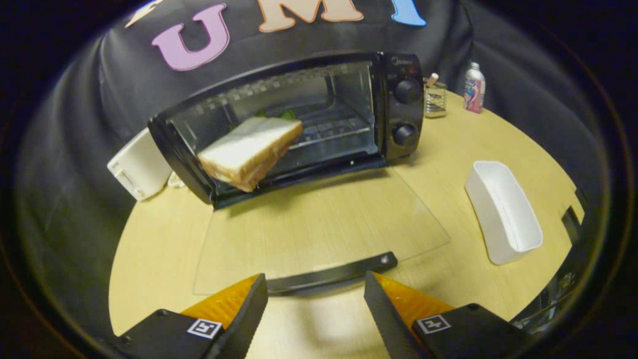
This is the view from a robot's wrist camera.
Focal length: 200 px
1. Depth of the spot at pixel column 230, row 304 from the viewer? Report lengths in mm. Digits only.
84
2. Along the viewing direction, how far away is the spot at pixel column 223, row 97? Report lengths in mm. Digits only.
185
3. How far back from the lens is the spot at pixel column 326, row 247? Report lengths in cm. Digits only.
22.0
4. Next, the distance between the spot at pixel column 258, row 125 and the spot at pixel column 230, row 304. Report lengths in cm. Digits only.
24.9
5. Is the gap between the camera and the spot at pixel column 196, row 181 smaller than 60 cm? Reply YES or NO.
YES
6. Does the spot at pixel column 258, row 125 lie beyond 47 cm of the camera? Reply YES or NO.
NO
